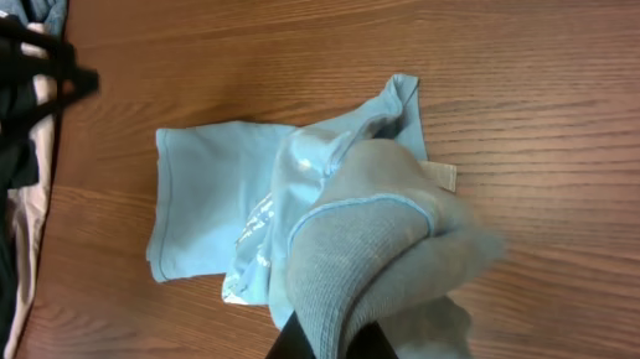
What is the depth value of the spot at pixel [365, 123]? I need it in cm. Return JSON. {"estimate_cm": 38.1}
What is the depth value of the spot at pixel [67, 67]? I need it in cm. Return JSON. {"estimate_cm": 25.8}
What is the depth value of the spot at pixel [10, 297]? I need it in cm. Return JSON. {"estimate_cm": 56.6}
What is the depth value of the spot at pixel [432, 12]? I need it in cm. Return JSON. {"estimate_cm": 38.0}
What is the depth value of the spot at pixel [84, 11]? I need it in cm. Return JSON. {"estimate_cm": 61.5}
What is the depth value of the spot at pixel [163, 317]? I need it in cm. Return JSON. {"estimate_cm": 48.5}
